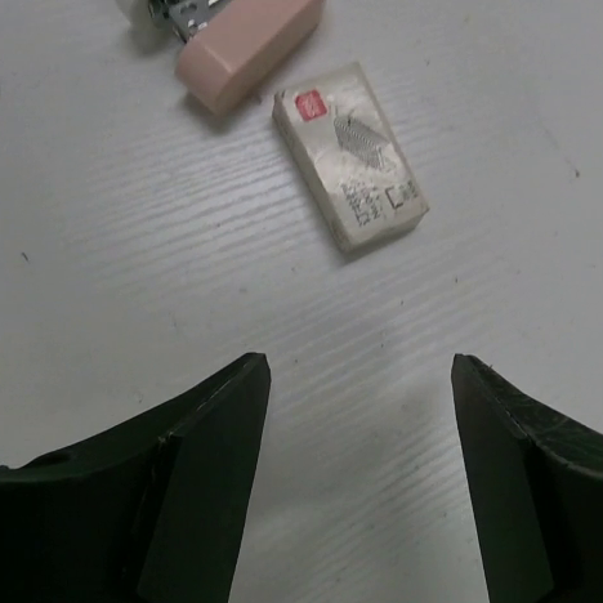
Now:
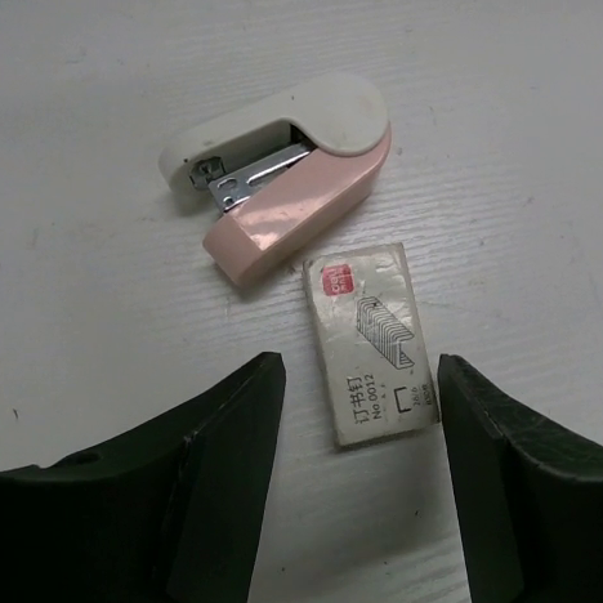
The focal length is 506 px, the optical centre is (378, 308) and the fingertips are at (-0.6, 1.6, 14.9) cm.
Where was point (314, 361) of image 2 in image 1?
[299, 181]
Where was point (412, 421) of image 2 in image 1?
[407, 213]
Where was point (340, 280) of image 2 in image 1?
[313, 104]
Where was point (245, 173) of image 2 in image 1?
out of view
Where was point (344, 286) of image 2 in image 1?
[318, 109]
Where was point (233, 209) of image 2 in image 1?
[198, 34]
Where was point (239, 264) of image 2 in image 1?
[212, 89]
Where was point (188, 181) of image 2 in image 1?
[147, 12]
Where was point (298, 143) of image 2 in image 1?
out of view
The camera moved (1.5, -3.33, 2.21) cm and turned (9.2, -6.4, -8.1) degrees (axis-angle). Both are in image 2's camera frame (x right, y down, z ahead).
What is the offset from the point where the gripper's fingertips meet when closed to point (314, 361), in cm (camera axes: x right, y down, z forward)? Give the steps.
Match in image 1: (299, 181)
Lens distortion: small
Without the rotation = (299, 181) rotated by (-9.2, 6.4, 8.1) degrees = (370, 260)
Shift in y = 260 - 361 = -101 px
Pixels from centre = 260 - 308 = -48 px
Depth = (focal length · move down - pixels from centre · move ahead) / shift = (506 · (-3.33) - (-48) · 2.21) / (-101) = (-1684.98 - (-106.08)) / (-101) = -1578.9 / (-101) = 15.6 cm
Right of the camera = (x - centre x) · depth / focal length = (314 - 378) · 15.6 / 506 = -2.0 cm
Down from the camera = (y - centre y) · depth / focal length = (361 - 308) · 15.6 / 506 = 1.6 cm
From the fingertips = (right, down, depth) - fingertips = (-2.0, 1.6, 15.6) - (-0.6, 1.6, 14.9) = (-1.4, 0.0, 0.7) cm
Between the fingers? yes
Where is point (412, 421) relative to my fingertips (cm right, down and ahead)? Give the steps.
Match in image 1: (407, 213)
Lens distortion: small
Without the rotation = (407, 213) rotated by (-9.2, 6.4, 8.1) degrees = (471, 303)
Shift in y = 303 - 421 = -118 px
Pixels from centre = 303 - 308 = -5 px
Depth = (focal length · move down - pixels from centre · move ahead) / shift = (506 · (-3.33) - (-5) · 2.21) / (-118) = (-1684.98 - (-11.05)) / (-118) = -1673.93 / (-118) = 14.2 cm
Right of the camera = (x - centre x) · depth / focal length = (412 - 378) · 14.2 / 506 = 1.0 cm
Down from the camera = (y - centre y) · depth / focal length = (421 - 308) · 14.2 / 506 = 3.2 cm
From the fingertips = (right, down, depth) - fingertips = (1.0, 3.2, 14.2) - (-0.6, 1.6, 14.9) = (1.6, 1.6, -0.7) cm
Between the fingers? yes
